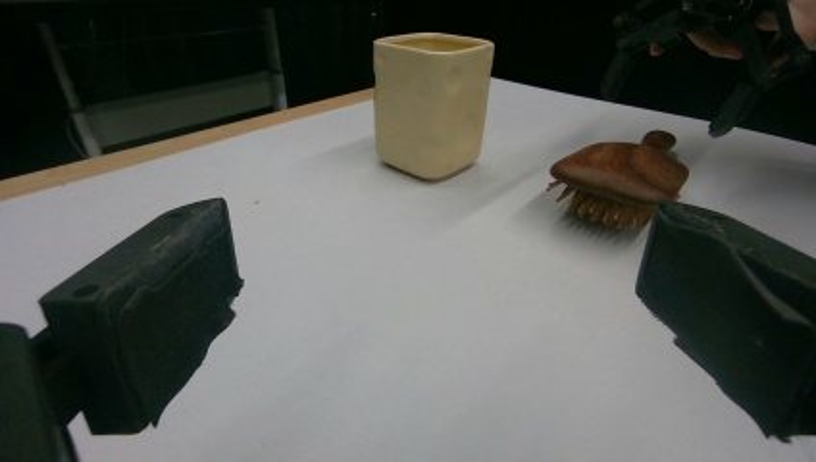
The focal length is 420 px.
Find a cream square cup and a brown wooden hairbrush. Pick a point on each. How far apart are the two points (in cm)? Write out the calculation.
Cream square cup: at (432, 66), depth ≈ 31.4 cm
Brown wooden hairbrush: at (622, 178), depth ≈ 29.0 cm
Offset across the image ≈ 15.8 cm
Depth offset = 31.4 - 29.0 = 2.4 cm
Total distance = √(offset across the image² + depth offset²) = √(15.8² + 2.4²) = 16.0 cm
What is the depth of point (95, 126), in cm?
139.8
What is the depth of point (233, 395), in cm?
19.0
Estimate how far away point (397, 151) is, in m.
0.373
